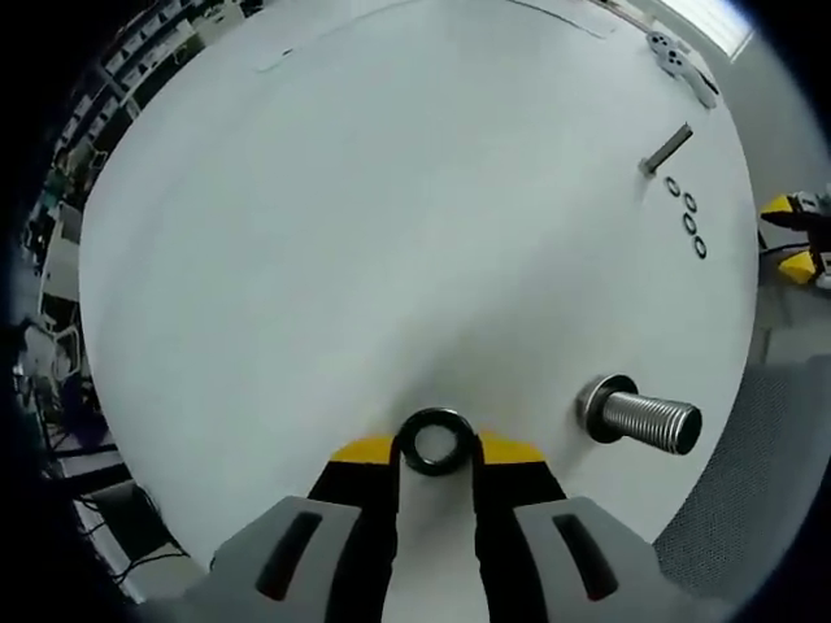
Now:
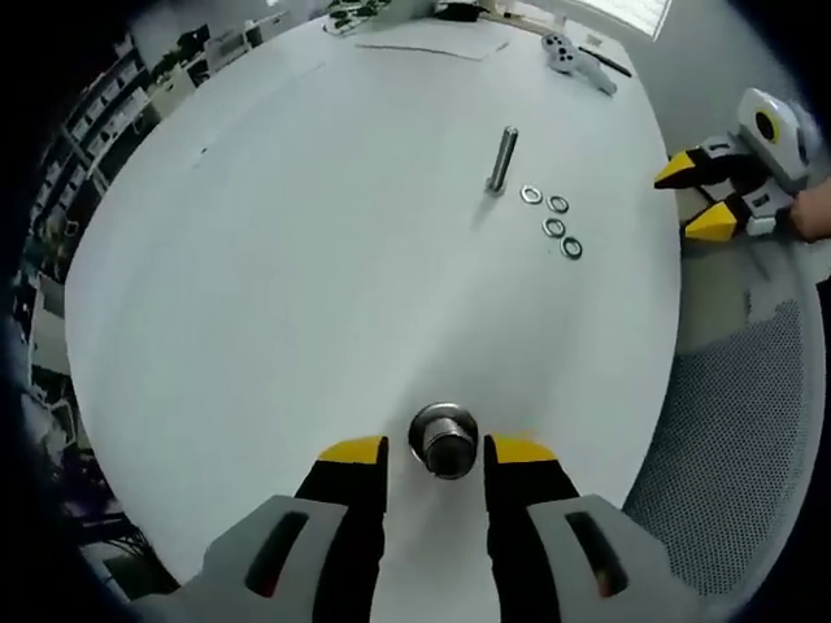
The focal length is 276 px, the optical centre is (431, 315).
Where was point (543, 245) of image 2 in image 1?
[682, 238]
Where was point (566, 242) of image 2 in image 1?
[696, 240]
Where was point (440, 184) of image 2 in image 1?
[602, 147]
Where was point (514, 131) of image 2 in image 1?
[689, 128]
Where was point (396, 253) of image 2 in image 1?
[572, 203]
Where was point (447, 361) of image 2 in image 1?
[616, 332]
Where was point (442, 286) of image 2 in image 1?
[615, 251]
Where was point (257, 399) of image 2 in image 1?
[378, 351]
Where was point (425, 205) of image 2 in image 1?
[592, 163]
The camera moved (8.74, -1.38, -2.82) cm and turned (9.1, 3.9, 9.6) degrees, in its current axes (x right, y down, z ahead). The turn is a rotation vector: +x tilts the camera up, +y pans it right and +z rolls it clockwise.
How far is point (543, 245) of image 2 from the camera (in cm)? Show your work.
Same point in image 1: (682, 238)
Lens distortion: too large to triangulate
Estimated depth: about 18.6 cm
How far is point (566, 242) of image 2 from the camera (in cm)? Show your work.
Same point in image 1: (696, 240)
Lens distortion: too large to triangulate
Estimated depth: about 18.8 cm
